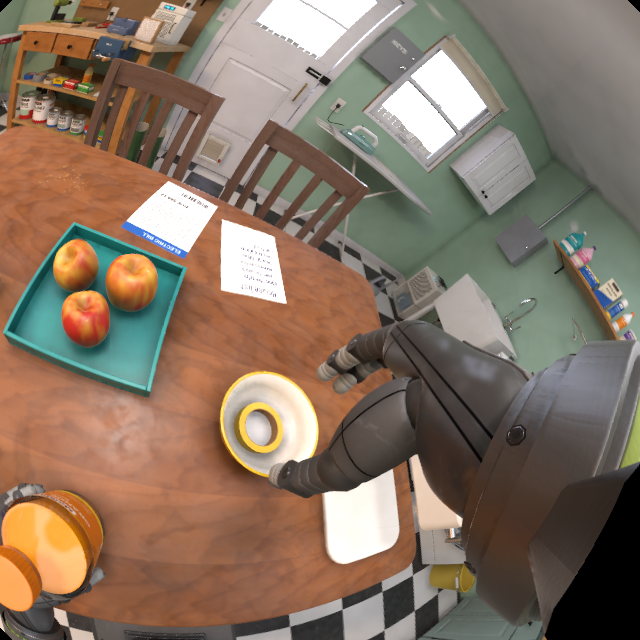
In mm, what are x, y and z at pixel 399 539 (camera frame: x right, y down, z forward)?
(158, 435, 389)

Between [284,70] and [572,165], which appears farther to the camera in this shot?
[572,165]

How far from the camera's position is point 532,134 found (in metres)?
1.502

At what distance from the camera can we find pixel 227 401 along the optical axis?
1.037 ft

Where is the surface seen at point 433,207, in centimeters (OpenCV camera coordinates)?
(110.9, -110.0, 229.8)

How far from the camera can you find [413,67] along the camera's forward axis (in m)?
1.236

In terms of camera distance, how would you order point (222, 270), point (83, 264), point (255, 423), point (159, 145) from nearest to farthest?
point (83, 264)
point (255, 423)
point (222, 270)
point (159, 145)

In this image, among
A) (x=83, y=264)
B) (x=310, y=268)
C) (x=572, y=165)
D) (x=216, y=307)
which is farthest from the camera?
(x=572, y=165)

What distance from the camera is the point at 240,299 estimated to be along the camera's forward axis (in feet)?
1.533

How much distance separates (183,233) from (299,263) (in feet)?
0.935

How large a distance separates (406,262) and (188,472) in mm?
2995

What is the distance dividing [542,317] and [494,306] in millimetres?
440

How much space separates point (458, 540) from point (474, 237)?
2805 mm

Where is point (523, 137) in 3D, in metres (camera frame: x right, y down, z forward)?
(1.888, -1.693, 1.553)

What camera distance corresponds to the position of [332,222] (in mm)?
902

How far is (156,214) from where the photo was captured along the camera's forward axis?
1.401 feet

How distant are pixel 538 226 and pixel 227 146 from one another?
2.764m

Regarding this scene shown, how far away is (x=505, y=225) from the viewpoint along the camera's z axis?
2.076 meters

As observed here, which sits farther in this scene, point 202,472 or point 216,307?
point 216,307

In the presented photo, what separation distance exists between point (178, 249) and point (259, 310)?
191 millimetres

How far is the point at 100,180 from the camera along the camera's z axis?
1.193 ft

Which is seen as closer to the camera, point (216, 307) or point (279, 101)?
point (216, 307)

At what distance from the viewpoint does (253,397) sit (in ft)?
1.212
